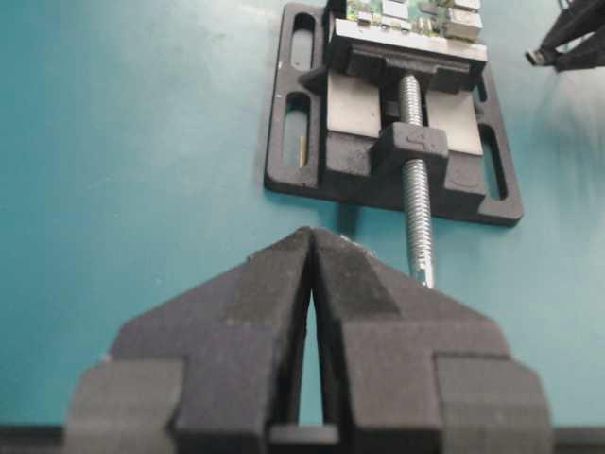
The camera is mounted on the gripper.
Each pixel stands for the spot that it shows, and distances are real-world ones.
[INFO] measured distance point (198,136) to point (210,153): 1.6 cm
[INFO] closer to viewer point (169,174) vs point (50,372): Point (50,372)
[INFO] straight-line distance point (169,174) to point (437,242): 16.7 cm
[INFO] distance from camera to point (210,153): 37.7 cm
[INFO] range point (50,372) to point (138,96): 19.4 cm
